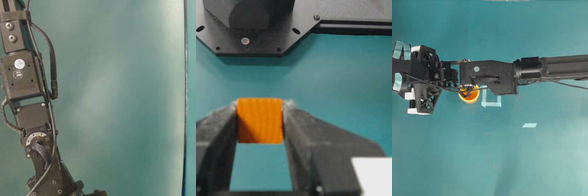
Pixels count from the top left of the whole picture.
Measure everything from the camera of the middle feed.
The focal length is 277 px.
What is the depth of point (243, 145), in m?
0.29
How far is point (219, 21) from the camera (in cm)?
33.4
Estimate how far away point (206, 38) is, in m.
0.33
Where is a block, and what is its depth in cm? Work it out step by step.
Location: (260, 120)
Endpoints: (260, 98), (260, 143)
Span in the image = 143 − 98 = 45 px
Real span ≈ 2.4 cm
Distance = focal length × real span / span in the image = 277 × 2.4 / 45 = 14.8 cm
